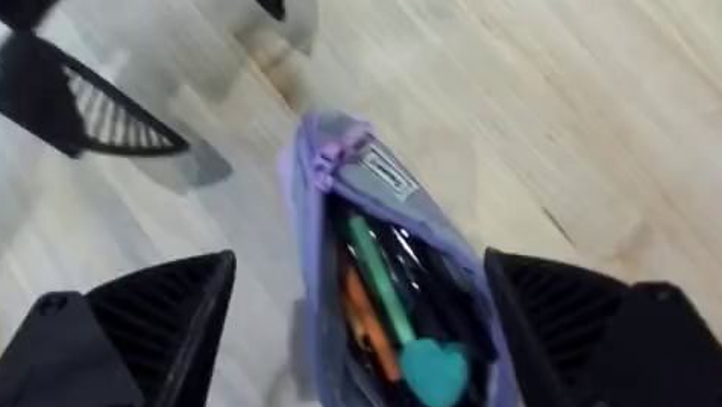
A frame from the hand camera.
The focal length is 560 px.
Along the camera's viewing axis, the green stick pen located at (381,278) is 13.2 inches out.
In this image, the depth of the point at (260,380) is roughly 14.7 inches.
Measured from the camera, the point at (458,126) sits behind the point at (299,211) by 2.1 inches.
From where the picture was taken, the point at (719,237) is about 14.0 inches away.
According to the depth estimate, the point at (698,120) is 14.4 inches from the camera.
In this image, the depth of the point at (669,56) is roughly 14.7 inches.
